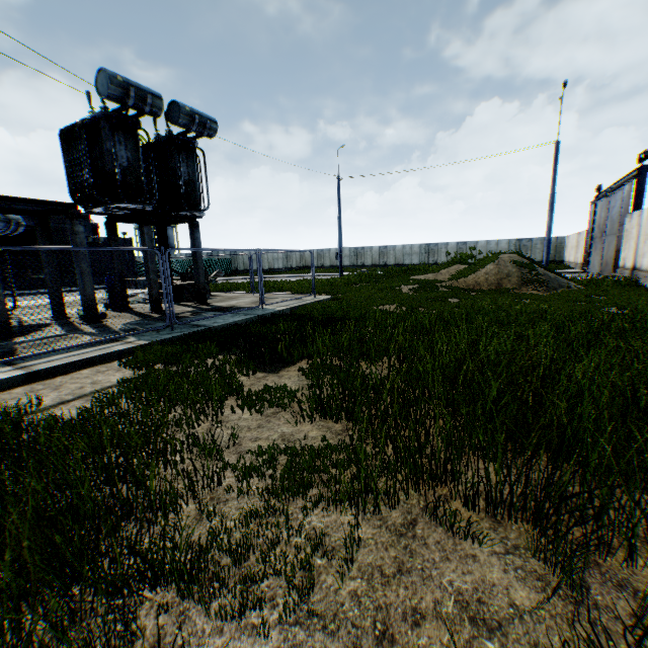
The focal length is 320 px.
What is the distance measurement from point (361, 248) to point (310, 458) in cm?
4957

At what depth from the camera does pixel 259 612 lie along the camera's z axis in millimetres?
1827

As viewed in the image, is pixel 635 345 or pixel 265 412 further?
pixel 635 345

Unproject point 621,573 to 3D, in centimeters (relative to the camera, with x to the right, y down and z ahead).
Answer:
(181, 152, 197)

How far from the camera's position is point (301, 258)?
5525 cm

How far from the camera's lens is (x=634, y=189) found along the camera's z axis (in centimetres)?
1814

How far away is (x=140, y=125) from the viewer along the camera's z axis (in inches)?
444

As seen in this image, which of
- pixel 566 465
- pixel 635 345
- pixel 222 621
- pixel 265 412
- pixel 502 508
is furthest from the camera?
pixel 635 345

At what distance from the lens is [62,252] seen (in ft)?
103

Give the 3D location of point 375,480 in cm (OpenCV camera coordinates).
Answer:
(39, 118, 245)

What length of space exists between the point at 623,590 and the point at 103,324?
1197 centimetres

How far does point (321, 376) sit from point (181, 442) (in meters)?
2.59

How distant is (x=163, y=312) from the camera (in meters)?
12.2

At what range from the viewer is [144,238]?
11.7 m

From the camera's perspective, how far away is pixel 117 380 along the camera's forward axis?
5.39m

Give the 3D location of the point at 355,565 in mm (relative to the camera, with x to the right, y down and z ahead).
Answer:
(205, 1553, 2084)

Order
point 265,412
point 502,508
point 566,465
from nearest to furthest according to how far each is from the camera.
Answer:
point 502,508 < point 566,465 < point 265,412

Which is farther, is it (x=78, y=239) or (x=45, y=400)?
(x=78, y=239)

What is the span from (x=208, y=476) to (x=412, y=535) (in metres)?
1.71

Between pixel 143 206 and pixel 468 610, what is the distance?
1316 cm

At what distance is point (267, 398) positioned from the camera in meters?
4.44

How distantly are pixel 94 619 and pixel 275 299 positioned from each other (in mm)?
13625

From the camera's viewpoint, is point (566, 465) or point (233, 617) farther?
point (566, 465)
